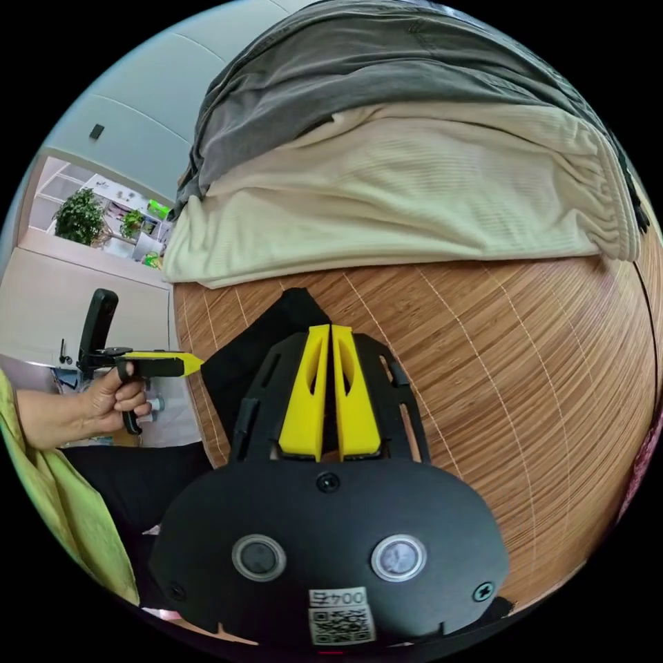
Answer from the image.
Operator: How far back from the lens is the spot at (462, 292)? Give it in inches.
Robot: 5.5
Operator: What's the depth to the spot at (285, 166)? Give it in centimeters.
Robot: 17.2
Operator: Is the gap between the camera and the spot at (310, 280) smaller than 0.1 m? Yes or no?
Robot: no
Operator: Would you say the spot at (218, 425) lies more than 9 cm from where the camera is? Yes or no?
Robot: yes
